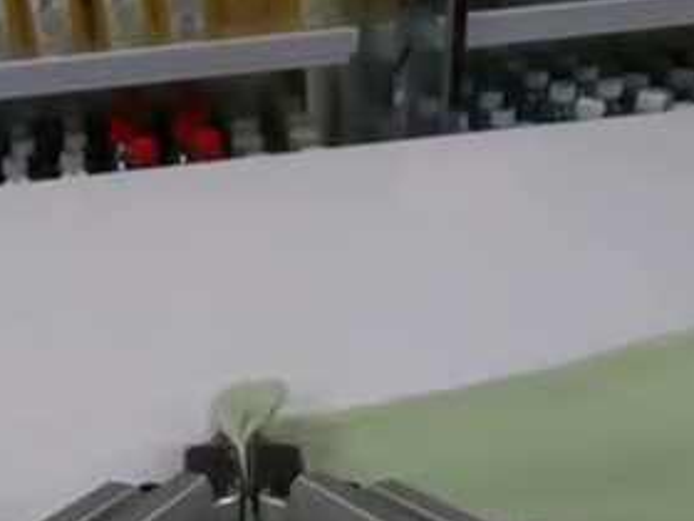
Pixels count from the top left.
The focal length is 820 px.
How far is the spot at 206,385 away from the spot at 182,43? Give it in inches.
27.7 in
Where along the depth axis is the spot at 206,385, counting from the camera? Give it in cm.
25.4 cm
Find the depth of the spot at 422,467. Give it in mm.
233 mm
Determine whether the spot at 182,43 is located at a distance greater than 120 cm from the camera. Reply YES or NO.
NO
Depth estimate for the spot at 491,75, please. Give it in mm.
1232 mm
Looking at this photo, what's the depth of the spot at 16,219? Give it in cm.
34.3 cm
